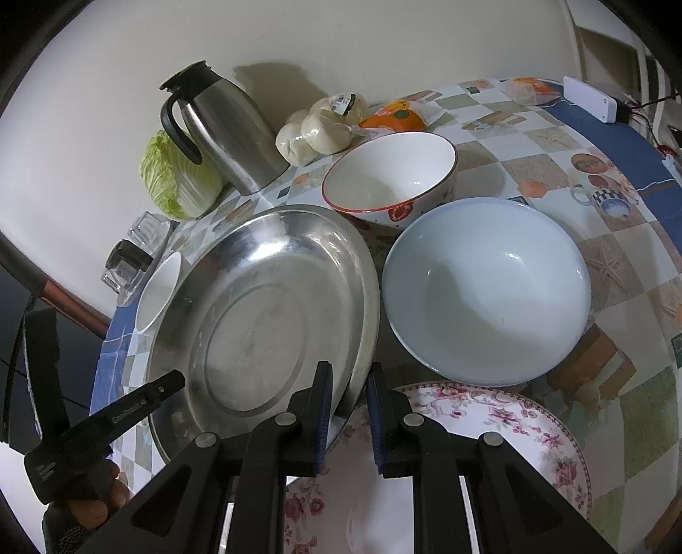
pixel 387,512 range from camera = 116 millimeters
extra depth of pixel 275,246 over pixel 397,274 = 79 millimeters
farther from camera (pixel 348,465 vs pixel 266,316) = Pixel 266,316
